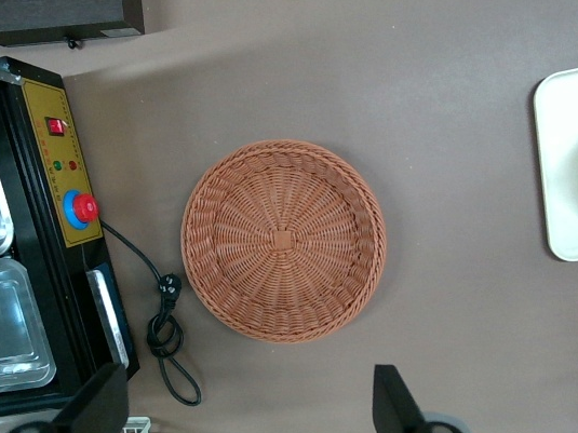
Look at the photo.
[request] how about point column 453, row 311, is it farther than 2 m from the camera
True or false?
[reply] false
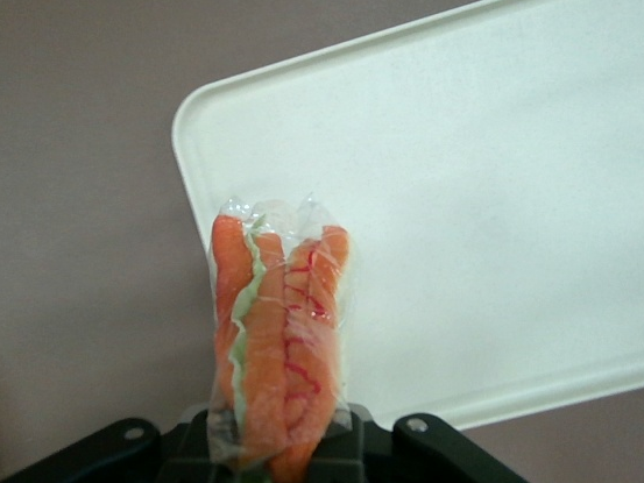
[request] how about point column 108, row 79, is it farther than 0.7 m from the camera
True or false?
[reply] false
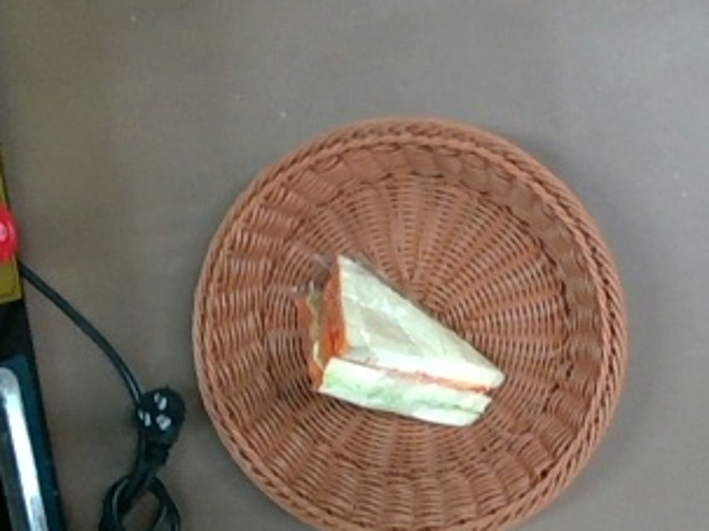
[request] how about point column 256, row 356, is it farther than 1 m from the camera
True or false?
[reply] false
